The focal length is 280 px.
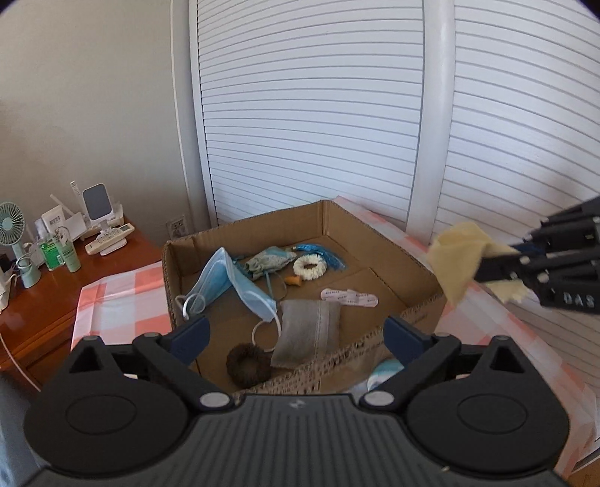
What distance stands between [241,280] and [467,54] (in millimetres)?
431

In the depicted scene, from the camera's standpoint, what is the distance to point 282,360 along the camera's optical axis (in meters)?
0.247

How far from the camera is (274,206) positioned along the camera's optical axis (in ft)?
2.410

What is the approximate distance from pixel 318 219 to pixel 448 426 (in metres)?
0.388

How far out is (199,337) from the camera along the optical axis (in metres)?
0.119

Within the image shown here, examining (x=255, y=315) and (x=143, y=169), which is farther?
(x=143, y=169)

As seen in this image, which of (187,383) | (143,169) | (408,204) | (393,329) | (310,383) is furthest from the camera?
(143,169)

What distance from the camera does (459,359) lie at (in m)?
0.076

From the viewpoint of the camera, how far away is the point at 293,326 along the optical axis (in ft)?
0.860

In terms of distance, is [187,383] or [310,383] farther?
[310,383]

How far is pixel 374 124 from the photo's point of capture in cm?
44.5

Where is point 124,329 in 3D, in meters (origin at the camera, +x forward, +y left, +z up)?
(0.294, 0.217, -0.101)

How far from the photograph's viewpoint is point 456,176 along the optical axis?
1.224ft

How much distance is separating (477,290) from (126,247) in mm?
676

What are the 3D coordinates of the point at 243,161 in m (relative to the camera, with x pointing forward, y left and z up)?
(0.740, 0.148, 0.243)

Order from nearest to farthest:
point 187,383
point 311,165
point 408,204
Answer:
point 187,383
point 408,204
point 311,165

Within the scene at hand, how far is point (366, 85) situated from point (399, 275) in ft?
1.096

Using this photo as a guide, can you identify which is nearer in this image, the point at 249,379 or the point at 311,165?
the point at 249,379

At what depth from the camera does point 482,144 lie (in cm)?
32.2

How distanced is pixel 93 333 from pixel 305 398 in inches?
13.99

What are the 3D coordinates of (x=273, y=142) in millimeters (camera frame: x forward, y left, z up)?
(633, 56, 254)

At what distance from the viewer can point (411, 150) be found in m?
0.418

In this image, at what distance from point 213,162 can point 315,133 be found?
0.432 metres
